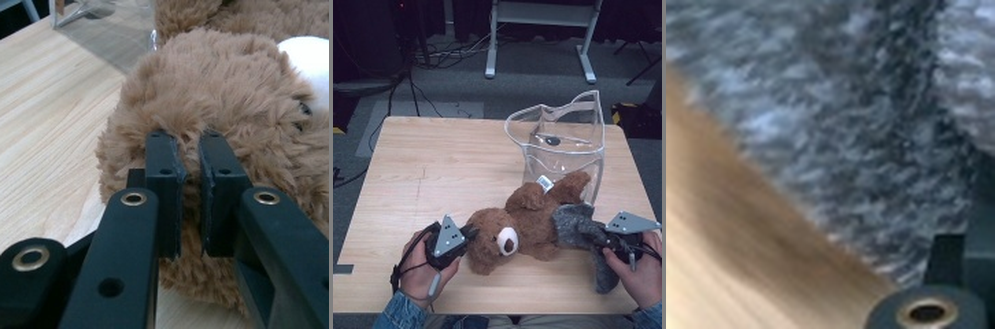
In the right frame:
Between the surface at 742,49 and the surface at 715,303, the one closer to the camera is the surface at 742,49.
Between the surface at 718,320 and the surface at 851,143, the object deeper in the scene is the surface at 718,320.
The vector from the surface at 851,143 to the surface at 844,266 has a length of 10cm.
